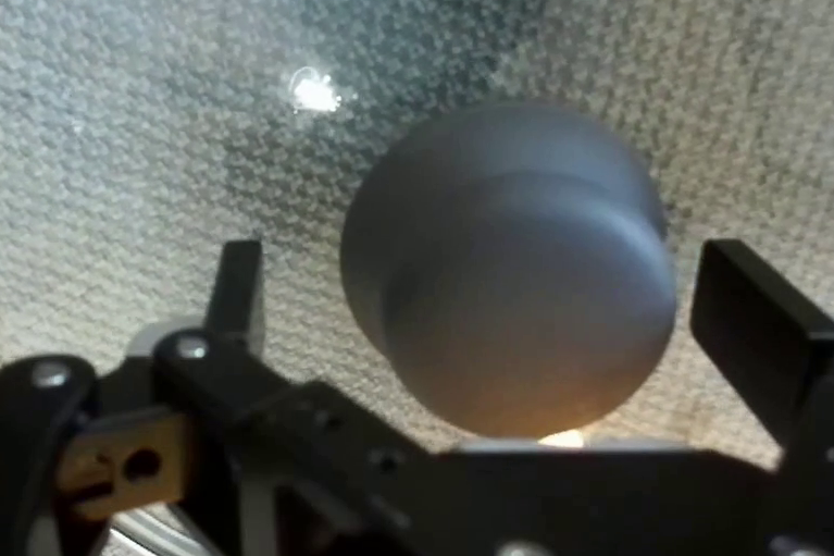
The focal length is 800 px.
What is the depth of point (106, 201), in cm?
18.8
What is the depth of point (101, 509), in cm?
11.3
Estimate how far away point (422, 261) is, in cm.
13.7
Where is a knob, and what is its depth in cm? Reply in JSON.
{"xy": [530, 292], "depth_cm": 13.5}
